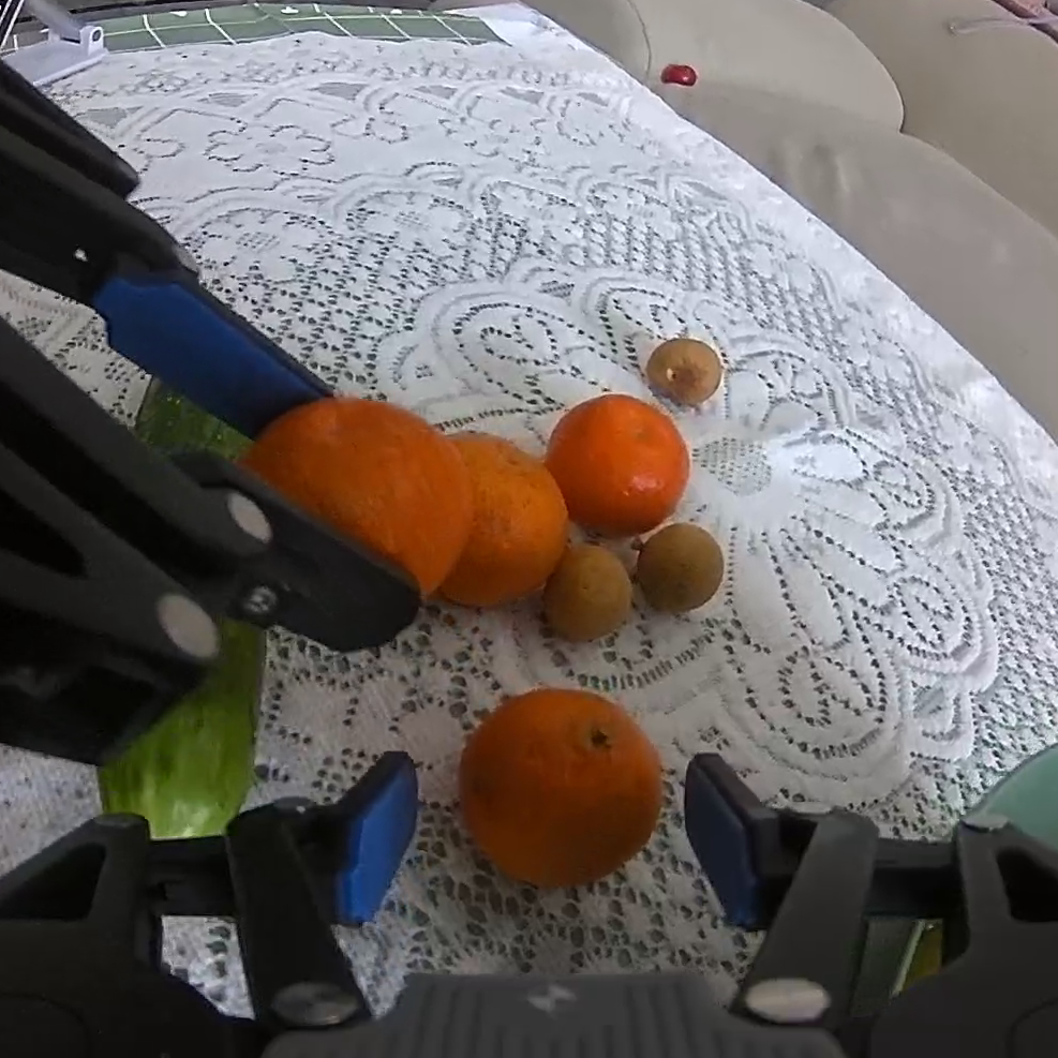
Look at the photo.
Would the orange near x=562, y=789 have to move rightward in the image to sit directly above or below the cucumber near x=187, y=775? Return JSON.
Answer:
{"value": "no"}
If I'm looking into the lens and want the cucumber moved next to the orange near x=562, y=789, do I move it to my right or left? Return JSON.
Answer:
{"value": "left"}
